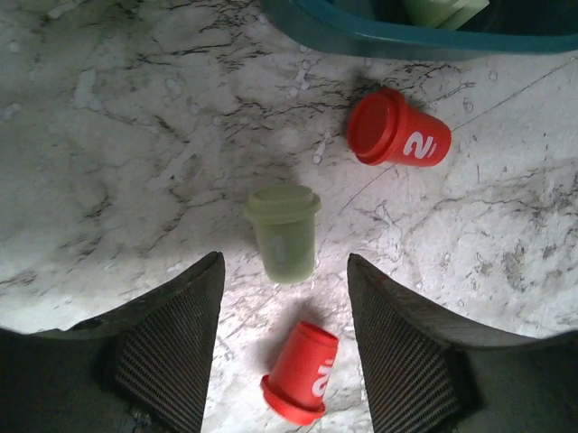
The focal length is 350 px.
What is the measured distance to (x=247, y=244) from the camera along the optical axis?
7.37 inches

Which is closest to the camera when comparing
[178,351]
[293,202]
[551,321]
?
[178,351]

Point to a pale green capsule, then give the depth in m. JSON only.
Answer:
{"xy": [284, 233], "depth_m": 0.157}

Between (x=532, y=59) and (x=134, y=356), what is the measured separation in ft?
0.805

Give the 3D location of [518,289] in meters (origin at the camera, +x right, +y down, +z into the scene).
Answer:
(0.149, 0.046, 0.227)

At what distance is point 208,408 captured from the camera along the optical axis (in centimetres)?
19.9

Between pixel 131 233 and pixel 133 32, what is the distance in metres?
0.094

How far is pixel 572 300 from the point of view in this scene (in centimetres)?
23.8

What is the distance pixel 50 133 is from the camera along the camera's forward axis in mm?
160

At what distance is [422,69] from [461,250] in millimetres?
108

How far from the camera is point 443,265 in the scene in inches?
8.39

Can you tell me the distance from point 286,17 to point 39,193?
0.136 metres

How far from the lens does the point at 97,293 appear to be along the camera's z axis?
17.7 centimetres

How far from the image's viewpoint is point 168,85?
0.166 metres

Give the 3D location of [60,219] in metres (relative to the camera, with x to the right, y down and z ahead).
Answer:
(-0.109, 0.001, 0.167)

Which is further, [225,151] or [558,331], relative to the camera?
[558,331]

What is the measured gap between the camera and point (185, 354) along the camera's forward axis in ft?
0.308

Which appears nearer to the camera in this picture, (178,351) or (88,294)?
(178,351)
